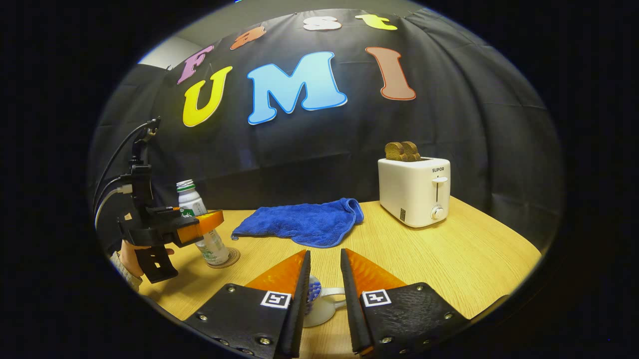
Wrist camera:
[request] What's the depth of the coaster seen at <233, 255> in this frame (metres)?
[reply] 0.275 m.
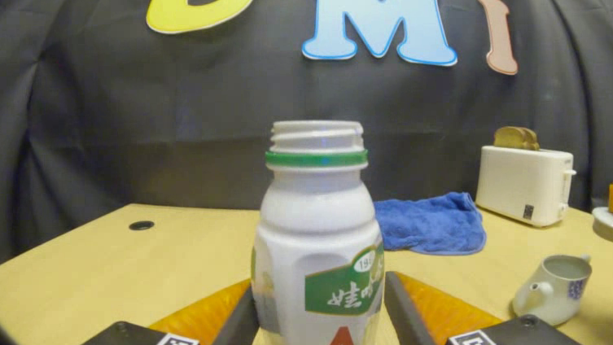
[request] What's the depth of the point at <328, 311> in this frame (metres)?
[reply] 0.091 m.
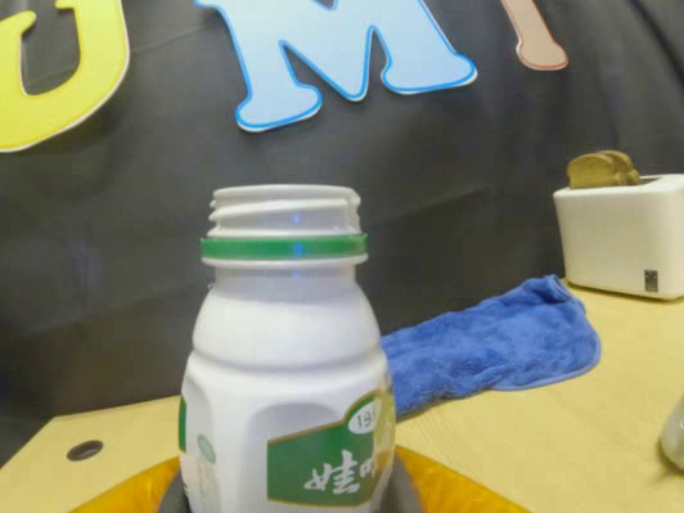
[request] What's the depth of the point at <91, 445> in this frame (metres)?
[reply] 0.411 m.
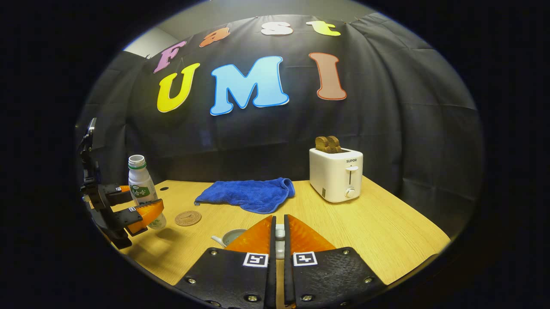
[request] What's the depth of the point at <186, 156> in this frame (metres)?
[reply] 0.629 m.
